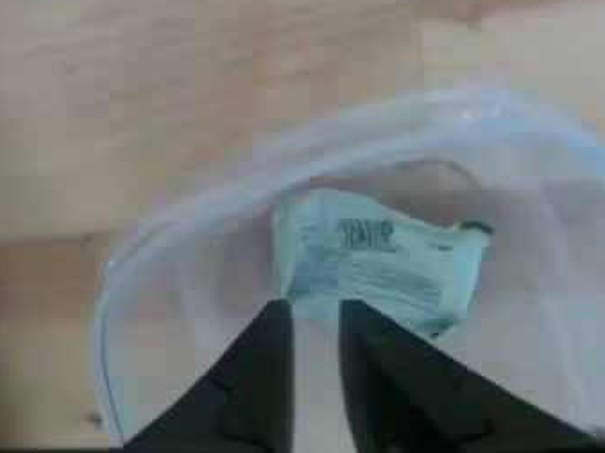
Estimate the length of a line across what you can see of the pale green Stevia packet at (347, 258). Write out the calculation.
True span ≈ 4.1 cm
Edge pixels: (274, 244), (474, 284)
Apparent span = √((474 − 274)² + (284 − 244)²) = 204 px
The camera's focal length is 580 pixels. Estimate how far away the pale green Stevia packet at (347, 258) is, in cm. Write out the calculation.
Distance = focal length × true span / apparent span = 580 × 4.1 / 204 = 11.7 cm
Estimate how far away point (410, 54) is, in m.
0.115
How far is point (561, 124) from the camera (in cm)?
11.5
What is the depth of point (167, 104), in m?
0.124
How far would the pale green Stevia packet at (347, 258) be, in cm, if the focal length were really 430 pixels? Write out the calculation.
Distance = focal length × true span / apparent span = 430 × 4.1 / 204 = 8.6 cm
